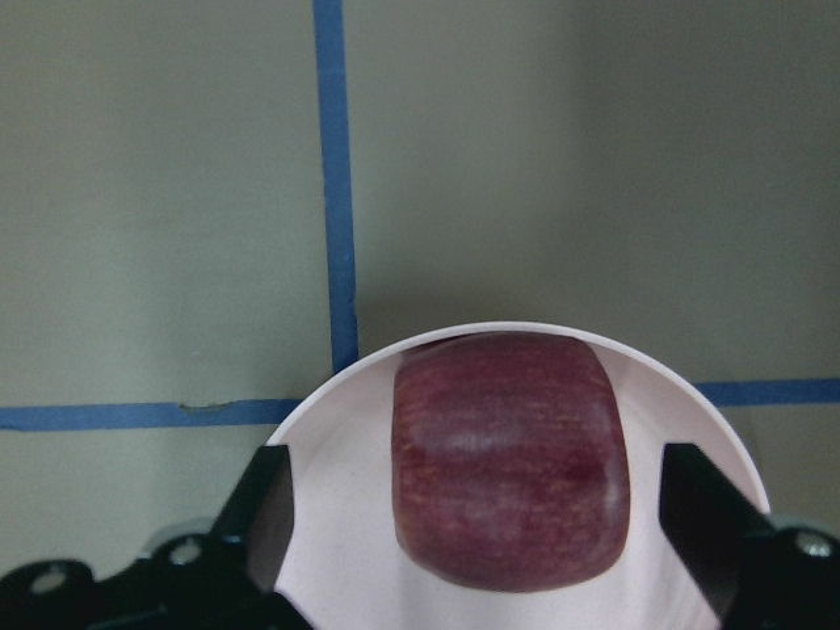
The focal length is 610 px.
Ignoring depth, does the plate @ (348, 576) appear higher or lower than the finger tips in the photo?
The plate @ (348, 576) is lower in the photo.
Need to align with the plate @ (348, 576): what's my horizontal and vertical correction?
Go 4.5 cm left and 7.9 cm down.
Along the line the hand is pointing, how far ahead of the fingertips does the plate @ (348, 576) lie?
The plate @ (348, 576) is 6.4 cm ahead.
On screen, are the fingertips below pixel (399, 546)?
No.
